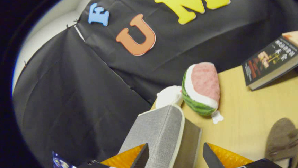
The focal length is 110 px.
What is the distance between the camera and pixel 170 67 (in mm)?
815

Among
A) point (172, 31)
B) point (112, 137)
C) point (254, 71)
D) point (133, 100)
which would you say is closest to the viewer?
point (254, 71)

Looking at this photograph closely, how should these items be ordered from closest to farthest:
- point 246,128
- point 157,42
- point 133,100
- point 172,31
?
1. point 246,128
2. point 172,31
3. point 157,42
4. point 133,100

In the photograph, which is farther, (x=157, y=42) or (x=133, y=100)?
(x=133, y=100)

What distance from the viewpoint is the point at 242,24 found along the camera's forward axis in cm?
35.9

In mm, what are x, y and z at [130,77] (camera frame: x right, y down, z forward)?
(-189, -71, 1119)

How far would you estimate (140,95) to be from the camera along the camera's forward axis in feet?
3.944

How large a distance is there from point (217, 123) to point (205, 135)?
0.065 meters

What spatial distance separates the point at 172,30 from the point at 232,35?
367mm

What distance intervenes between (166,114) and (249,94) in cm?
31.7

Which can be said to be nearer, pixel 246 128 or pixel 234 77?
pixel 246 128

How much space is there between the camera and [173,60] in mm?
768

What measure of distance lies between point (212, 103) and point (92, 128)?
3.450 feet

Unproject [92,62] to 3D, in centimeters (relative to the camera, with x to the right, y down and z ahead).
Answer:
(-64.8, -27.9, 110.6)

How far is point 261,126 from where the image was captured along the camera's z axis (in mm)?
161

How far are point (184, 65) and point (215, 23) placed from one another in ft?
1.296

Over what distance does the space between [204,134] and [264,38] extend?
2.240 ft

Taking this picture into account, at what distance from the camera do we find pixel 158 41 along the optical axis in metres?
0.737

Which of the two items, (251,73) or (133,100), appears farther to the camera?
(133,100)

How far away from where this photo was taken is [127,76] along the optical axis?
1.129 m

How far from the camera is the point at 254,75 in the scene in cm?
26.3

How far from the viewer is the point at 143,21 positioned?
0.701 meters

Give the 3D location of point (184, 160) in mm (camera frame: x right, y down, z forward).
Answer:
(77, 228, 213)
